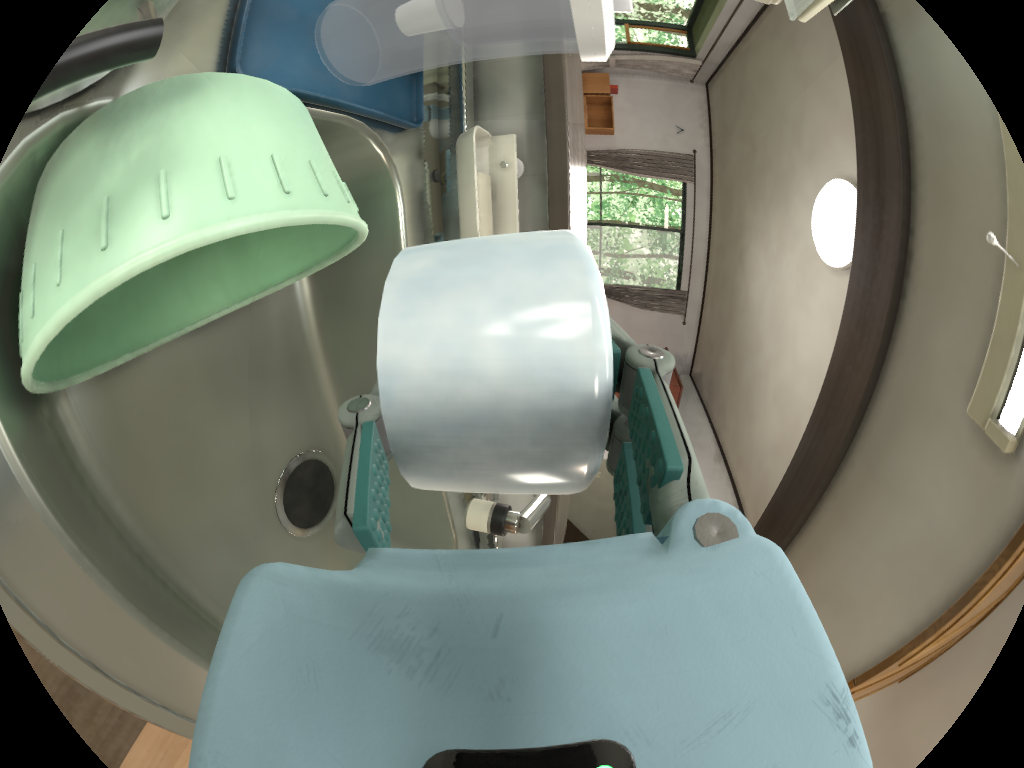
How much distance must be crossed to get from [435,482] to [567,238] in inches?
3.30

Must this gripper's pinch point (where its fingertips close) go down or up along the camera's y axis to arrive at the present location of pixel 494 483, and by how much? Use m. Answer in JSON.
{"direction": "down", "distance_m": 0.035}

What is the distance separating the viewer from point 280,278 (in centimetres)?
29.4

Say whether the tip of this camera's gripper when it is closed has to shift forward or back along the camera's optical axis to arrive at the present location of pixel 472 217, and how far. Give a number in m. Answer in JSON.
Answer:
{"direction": "forward", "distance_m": 0.238}

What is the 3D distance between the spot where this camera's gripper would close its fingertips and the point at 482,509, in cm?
29.0

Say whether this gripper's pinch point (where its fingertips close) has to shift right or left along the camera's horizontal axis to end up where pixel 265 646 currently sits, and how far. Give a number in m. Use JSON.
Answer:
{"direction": "left", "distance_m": 0.024}

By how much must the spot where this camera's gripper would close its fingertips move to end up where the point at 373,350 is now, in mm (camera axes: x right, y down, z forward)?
(-193, -43, 321)

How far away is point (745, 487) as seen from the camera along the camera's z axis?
2100 mm

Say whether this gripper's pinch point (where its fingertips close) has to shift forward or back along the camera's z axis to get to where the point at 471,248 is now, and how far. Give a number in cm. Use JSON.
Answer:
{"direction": "back", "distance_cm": 3.9}

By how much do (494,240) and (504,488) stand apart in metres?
0.076

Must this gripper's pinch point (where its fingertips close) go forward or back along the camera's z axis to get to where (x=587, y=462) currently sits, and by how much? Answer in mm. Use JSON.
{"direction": "back", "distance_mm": 42}

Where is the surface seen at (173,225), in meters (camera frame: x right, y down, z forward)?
(-0.127, -0.059, 0.069)

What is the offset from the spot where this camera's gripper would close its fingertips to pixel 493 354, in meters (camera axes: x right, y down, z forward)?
(0.000, -0.002, -0.051)

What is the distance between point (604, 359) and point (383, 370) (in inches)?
2.15

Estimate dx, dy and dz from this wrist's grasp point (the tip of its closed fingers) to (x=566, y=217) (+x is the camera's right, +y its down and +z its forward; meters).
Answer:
(0.074, -0.206, 0.256)

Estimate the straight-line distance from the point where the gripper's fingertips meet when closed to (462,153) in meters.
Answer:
0.344

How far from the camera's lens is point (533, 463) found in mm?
89

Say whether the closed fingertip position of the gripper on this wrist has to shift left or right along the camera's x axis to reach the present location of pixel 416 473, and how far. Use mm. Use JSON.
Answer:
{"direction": "left", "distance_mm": 23}

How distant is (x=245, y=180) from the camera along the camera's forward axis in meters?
0.093

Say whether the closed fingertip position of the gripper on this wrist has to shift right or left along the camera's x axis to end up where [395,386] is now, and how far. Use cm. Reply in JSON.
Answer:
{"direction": "left", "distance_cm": 2.5}
